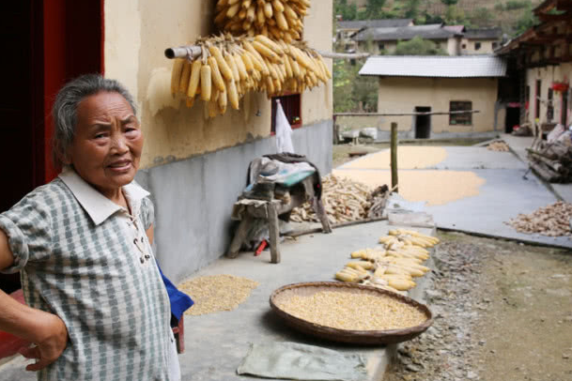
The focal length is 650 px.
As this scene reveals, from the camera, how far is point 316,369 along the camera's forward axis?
14.7ft

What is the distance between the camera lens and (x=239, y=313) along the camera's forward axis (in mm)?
5610

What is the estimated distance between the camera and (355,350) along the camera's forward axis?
4.87 meters

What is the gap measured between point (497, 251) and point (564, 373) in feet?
14.1

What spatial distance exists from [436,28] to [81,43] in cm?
5525

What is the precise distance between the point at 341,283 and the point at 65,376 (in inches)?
170

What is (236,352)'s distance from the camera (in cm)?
478

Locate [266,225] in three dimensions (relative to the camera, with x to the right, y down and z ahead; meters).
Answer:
(-0.24, 0.42, 7.83)

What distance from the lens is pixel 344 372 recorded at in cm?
445

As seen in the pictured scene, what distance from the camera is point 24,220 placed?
1.78 m

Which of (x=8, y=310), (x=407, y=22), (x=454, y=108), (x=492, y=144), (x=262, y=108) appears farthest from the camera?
(x=407, y=22)

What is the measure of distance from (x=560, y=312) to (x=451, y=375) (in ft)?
7.49

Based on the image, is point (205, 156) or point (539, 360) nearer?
point (539, 360)

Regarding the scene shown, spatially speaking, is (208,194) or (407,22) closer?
(208,194)

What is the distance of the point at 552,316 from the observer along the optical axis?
22.3 ft

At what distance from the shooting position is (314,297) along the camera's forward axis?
577 centimetres

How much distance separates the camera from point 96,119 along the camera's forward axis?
1.96 metres

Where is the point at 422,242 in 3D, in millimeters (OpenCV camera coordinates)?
(1741, 666, 8434)

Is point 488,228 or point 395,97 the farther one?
point 395,97

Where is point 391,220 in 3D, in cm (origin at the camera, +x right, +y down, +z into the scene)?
(153, 44, 956)

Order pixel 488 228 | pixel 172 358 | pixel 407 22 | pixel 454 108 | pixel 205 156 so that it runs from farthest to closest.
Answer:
pixel 407 22, pixel 454 108, pixel 488 228, pixel 205 156, pixel 172 358

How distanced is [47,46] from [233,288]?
284cm

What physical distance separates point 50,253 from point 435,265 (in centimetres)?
696
